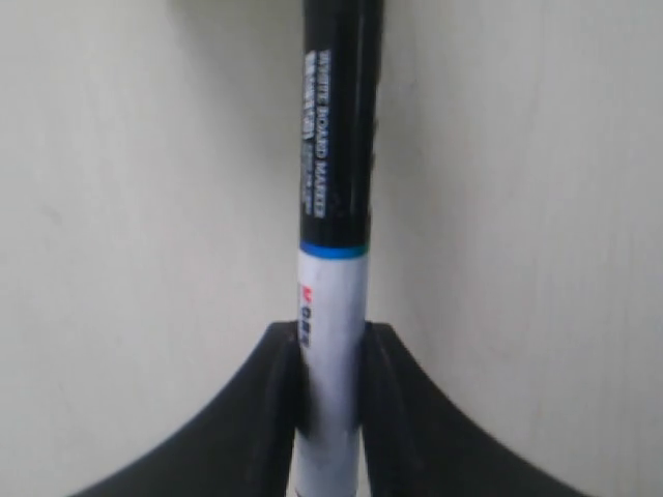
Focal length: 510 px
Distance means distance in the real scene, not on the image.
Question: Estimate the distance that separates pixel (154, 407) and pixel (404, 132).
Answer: Close to 12.5 centimeters.

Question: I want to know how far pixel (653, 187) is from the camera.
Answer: I'd estimate 13.7 centimeters.

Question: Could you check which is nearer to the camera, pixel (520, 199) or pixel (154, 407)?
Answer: The nearer one is pixel (520, 199).

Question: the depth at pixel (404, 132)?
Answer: Depth: 13.6 centimeters.

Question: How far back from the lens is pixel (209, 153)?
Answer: Approximately 14.3 centimeters.

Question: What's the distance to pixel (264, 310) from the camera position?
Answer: Roughly 15.9 centimeters.

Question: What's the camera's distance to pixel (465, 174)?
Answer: It's about 13.9 centimeters away.

